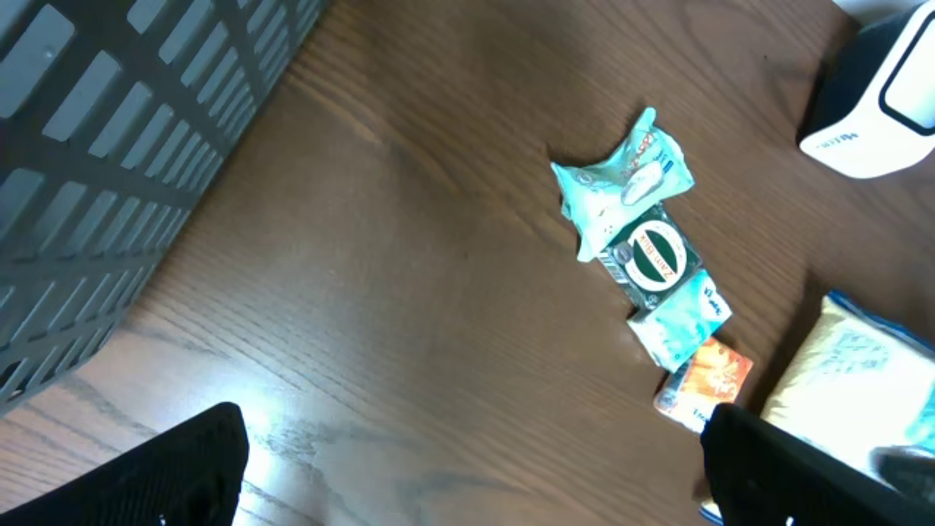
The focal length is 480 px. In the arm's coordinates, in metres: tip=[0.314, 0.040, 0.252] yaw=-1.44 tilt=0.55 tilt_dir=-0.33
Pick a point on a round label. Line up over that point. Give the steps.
Round label: pixel (658, 263)
Where the gripper would land: (374, 320)
Offset right in the image ≈ 0.218 m
Offset up in the image ≈ 0.045 m
Image right, in the arm's axes = (cos(yaw), sin(yaw)) = (cos(-1.44), sin(-1.44)) = (0.130, -0.991)
Image up, in the arm's axes = (-sin(yaw), cos(yaw)) = (0.991, 0.130)
Move = offset right * image right + offset up * image up = 0.218 * (0.130, -0.991) + 0.045 * (0.991, 0.130) = (0.073, -0.210) m
Target = tip + move = (0.314, 0.040) + (0.073, -0.210) = (0.387, -0.170) m
Length of the move = sqrt(0.073^2 + (-0.210)^2) = 0.222 m
Lined up already (within 0.02 m)? 0.222 >= 0.02, so no
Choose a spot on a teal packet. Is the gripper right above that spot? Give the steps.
Teal packet: pixel (611, 189)
Where the gripper would land: (374, 320)
Offset right in the image ≈ 0.168 m
Offset up in the image ≈ 0.100 m
Image right, in the arm's axes = (cos(yaw), sin(yaw)) = (cos(-1.44), sin(-1.44)) = (0.130, -0.991)
Image up, in the arm's axes = (-sin(yaw), cos(yaw)) = (0.991, 0.130)
Move = offset right * image right + offset up * image up = 0.168 * (0.130, -0.991) + 0.100 * (0.991, 0.130) = (0.121, -0.153) m
Target = tip + move = (0.314, 0.040) + (0.121, -0.153) = (0.435, -0.113) m
Length of the move = sqrt(0.121^2 + (-0.153)^2) = 0.195 m
Lined up (within 0.02 m)? 0.195 >= 0.02, so no
